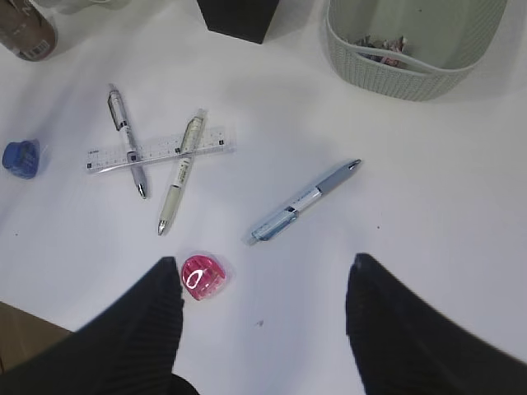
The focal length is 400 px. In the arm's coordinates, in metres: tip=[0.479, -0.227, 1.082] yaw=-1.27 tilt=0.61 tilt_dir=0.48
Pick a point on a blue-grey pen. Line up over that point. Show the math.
Blue-grey pen: pixel (290, 214)
Where the gripper would land: (292, 256)
Error right in the image ≈ -0.001 m
Error up in the image ≈ 0.043 m
Image right, in the arm's axes = (cos(yaw), sin(yaw)) = (cos(-1.27), sin(-1.27)) = (0.296, -0.955)
Image up, in the arm's axes = (-sin(yaw), cos(yaw)) = (0.955, 0.296)
Move = error right * image right + error up * image up = -0.001 * (0.296, -0.955) + 0.043 * (0.955, 0.296) = (0.041, 0.014) m
Goal = tip + move = (0.479, -0.227) + (0.041, 0.014) = (0.520, -0.213) m
Distance to move = sqrt(0.041^2 + 0.014^2) = 0.043 m
Lined up before moving (within 0.02 m)? 0.043 >= 0.02, so no
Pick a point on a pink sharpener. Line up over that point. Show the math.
Pink sharpener: pixel (203, 277)
Where the gripper would land: (292, 256)
Error right in the image ≈ -0.088 m
Error up in the image ≈ -0.019 m
Image right, in the arm's axes = (cos(yaw), sin(yaw)) = (cos(-1.27), sin(-1.27)) = (0.296, -0.955)
Image up, in the arm's axes = (-sin(yaw), cos(yaw)) = (0.955, 0.296)
Move = error right * image right + error up * image up = -0.088 * (0.296, -0.955) + (-0.019) * (0.955, 0.296) = (-0.044, 0.078) m
Goal = tip + move = (0.479, -0.227) + (-0.044, 0.078) = (0.435, -0.149) m
Distance to move = sqrt((-0.044)^2 + 0.078^2) = 0.090 m
Lined up before moving (within 0.02 m)? 0.090 >= 0.02, so no
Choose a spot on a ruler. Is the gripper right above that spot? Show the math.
Ruler: pixel (161, 148)
Where the gripper would land: (292, 256)
Error right in the image ≈ -0.145 m
Error up in the image ≈ 0.121 m
Image right, in the arm's axes = (cos(yaw), sin(yaw)) = (cos(-1.27), sin(-1.27)) = (0.296, -0.955)
Image up, in the arm's axes = (-sin(yaw), cos(yaw)) = (0.955, 0.296)
Move = error right * image right + error up * image up = -0.145 * (0.296, -0.955) + 0.121 * (0.955, 0.296) = (0.073, 0.174) m
Goal = tip + move = (0.479, -0.227) + (0.073, 0.174) = (0.552, -0.053) m
Distance to move = sqrt(0.073^2 + 0.174^2) = 0.189 m
Lined up (within 0.02 m)? 0.189 >= 0.02, so no
